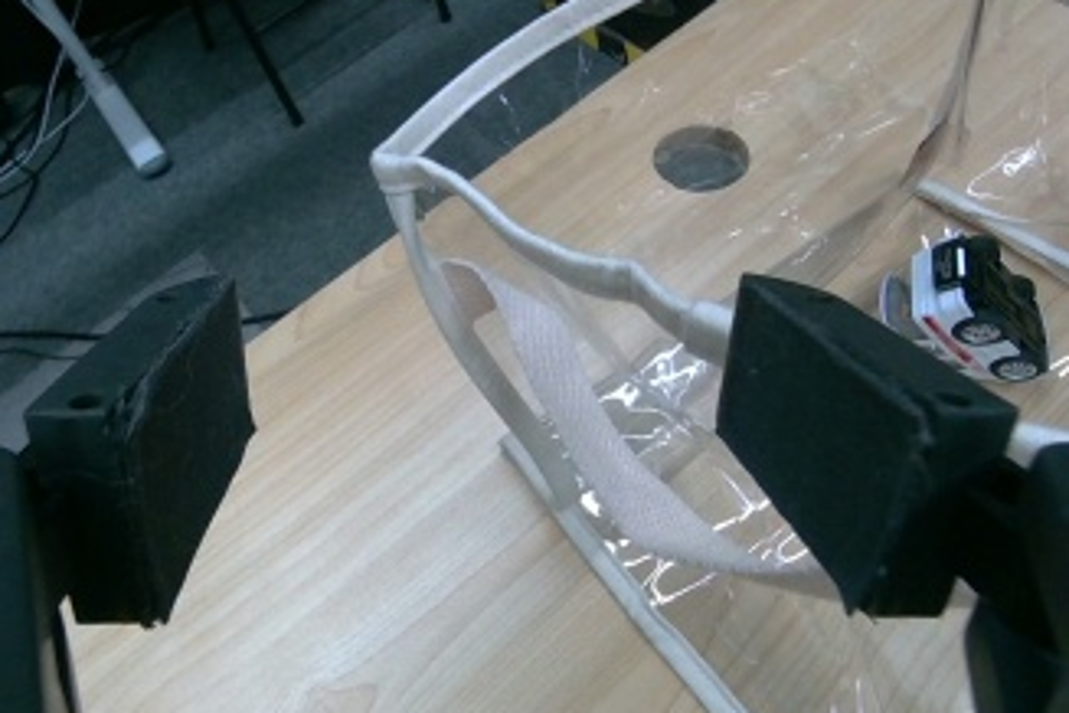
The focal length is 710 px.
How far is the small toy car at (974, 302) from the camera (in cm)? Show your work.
Actual size ~ 5.7 cm
Edge pixels: (911, 265), (1043, 343)
Size in the image = sqrt((1043 - 911)**2 + (343 - 265)**2) = 153 px
Depth = focal length * actual size / size in the image = 710 * 5.7 / 153 = 26.5 cm
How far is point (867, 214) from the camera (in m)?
0.349
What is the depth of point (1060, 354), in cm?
29.5
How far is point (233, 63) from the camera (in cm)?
165.0
